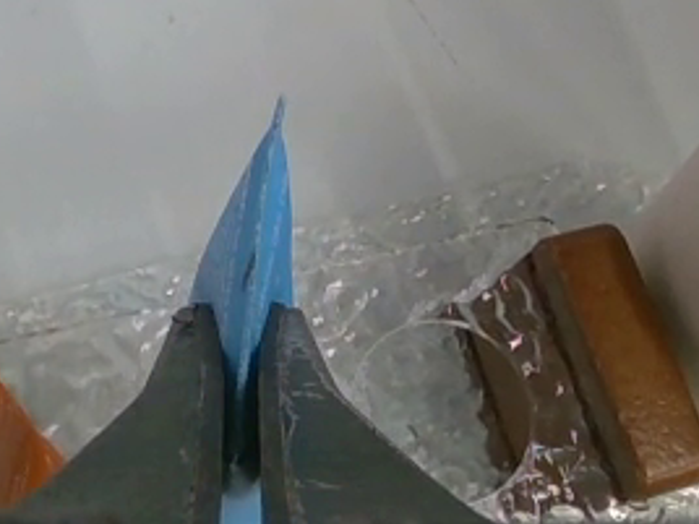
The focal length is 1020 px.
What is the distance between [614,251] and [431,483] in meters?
0.152

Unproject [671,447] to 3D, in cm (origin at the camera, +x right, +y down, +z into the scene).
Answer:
(6.6, 3.8, 21.9)

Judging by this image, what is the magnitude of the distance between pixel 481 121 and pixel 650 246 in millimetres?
107

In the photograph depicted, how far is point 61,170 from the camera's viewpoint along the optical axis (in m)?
0.303

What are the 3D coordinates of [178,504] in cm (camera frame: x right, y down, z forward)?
(-1.4, 1.9, 8.2)

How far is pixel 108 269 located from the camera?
0.296 meters

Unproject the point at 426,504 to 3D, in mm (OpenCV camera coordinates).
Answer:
(6, 19, 83)

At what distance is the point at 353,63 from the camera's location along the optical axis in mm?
333

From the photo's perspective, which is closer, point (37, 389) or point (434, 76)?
point (37, 389)

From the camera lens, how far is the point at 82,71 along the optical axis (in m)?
0.316

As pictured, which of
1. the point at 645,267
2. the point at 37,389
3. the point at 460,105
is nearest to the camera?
the point at 645,267

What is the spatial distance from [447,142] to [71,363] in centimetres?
13.6

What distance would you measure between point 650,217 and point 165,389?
0.166 meters

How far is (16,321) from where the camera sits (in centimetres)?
28.5

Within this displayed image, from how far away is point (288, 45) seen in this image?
1.088 feet

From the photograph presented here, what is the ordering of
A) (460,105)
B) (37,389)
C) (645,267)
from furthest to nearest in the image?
(460,105) → (37,389) → (645,267)

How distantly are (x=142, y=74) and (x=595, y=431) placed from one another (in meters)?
0.179

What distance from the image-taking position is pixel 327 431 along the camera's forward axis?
0.100 metres

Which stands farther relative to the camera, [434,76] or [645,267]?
[434,76]

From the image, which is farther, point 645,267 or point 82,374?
point 82,374

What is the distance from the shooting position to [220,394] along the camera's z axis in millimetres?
111

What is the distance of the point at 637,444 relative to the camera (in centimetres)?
21.9

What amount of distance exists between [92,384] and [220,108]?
0.097 metres
